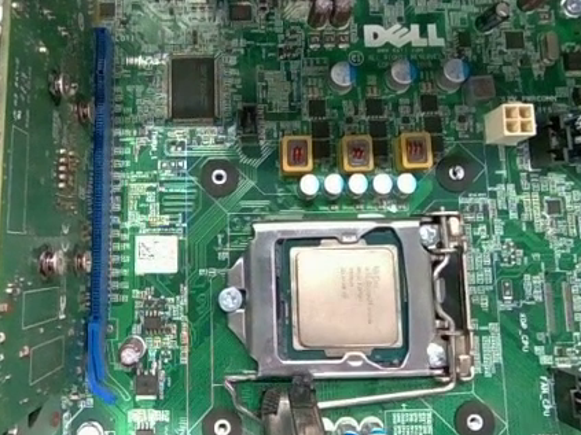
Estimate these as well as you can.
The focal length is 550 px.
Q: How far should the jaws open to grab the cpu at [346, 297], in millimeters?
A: 32mm
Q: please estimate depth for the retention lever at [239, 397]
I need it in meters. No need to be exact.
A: 0.16m
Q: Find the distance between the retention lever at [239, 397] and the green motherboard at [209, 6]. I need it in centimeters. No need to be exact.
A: 12cm
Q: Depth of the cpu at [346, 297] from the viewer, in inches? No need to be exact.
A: 6in
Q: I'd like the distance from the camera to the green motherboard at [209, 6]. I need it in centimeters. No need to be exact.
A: 18cm
